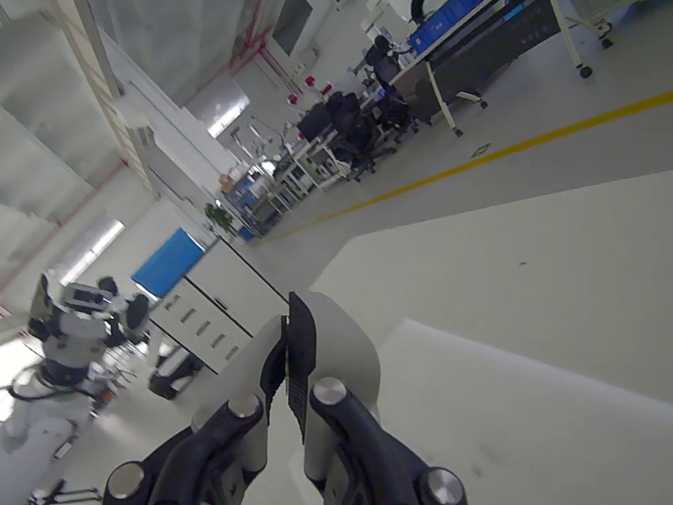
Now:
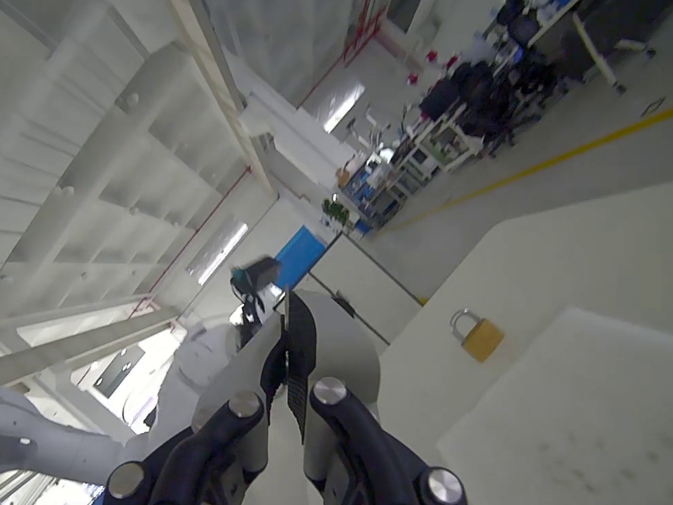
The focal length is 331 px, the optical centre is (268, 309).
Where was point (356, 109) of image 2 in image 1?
[240, 118]
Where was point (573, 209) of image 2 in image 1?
[412, 229]
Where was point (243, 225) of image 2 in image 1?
[117, 222]
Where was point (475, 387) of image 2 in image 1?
hidden
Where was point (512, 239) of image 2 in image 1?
[363, 254]
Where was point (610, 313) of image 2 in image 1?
[442, 329]
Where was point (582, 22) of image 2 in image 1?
[433, 71]
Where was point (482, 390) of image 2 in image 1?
hidden
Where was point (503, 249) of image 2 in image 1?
[355, 263]
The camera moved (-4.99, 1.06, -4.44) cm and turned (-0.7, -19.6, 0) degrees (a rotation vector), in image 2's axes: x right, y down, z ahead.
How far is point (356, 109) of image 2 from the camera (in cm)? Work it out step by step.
Match in image 1: (240, 118)
Lens distortion: small
With the camera's turn undone = (240, 118) rotated by (0.7, 19.6, 0) degrees = (355, 107)
Shift in y = 107 - 109 = -2 px, too small to triangulate
Estimated depth ≈ 558.6 cm
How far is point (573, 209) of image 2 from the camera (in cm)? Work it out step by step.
Match in image 1: (412, 229)
Lens distortion: too large to triangulate
Estimated depth ≈ 43.0 cm
